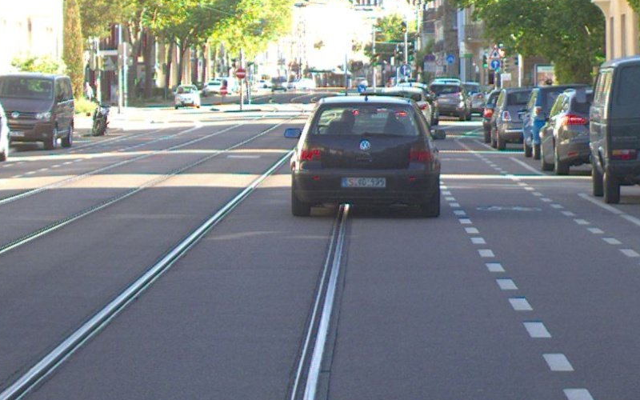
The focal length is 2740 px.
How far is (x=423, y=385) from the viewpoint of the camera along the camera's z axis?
544 inches

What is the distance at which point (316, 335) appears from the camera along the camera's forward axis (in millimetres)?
16598

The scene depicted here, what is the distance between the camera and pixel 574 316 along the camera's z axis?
18.0 meters

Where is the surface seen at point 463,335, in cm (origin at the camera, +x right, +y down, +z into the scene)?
(86, 81, 1655)

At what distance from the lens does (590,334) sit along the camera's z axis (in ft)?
54.6

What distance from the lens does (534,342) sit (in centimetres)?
1614

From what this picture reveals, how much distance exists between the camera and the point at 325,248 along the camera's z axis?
81.3ft

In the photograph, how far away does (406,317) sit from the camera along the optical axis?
1769cm

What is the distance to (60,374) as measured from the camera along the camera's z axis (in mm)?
14618

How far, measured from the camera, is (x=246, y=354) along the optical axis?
15.3 m

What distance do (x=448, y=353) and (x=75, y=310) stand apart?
3696mm

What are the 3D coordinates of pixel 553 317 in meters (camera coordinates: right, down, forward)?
(1.50, 0.75, 17.70)

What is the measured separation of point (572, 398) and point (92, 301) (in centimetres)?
632

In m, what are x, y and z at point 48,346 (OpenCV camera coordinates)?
(-1.57, 0.84, 15.94)
